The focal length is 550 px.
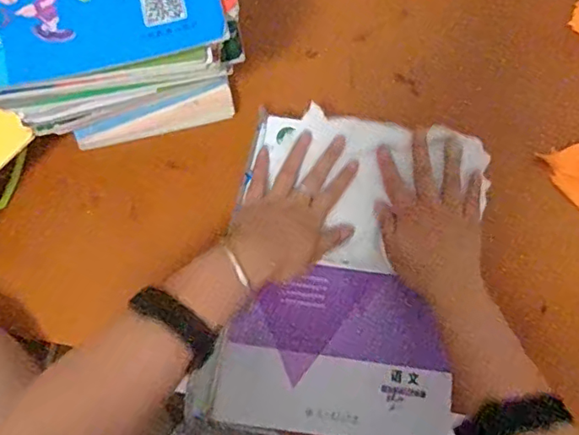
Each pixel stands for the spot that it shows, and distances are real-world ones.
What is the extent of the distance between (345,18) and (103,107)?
296mm

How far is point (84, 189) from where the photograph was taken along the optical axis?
24.27 inches

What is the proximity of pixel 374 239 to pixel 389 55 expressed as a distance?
0.23m

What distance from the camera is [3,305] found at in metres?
0.57

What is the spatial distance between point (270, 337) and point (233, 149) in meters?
0.22

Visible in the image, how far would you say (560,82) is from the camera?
60.8cm

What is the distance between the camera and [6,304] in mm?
575

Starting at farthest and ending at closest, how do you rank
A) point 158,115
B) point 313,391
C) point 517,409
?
1. point 158,115
2. point 313,391
3. point 517,409

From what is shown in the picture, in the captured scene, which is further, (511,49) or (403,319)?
(511,49)

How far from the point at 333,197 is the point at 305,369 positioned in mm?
164

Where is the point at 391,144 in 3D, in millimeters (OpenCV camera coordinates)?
(105, -76, 552)

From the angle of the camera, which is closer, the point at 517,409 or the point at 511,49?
the point at 517,409

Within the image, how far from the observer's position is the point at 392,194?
538 mm

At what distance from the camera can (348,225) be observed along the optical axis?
1.775ft

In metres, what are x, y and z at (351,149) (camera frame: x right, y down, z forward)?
(0.064, -0.069, 0.552)

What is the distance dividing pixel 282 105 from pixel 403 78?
146 mm

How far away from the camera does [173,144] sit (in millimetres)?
628

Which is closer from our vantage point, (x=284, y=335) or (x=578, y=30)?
(x=284, y=335)

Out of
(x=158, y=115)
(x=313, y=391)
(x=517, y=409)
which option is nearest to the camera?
(x=517, y=409)

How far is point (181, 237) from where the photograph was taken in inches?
23.84

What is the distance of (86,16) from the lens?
386 millimetres

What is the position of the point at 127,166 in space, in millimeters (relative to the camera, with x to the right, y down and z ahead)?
(-179, -58, 623)

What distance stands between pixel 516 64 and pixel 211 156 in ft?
1.23
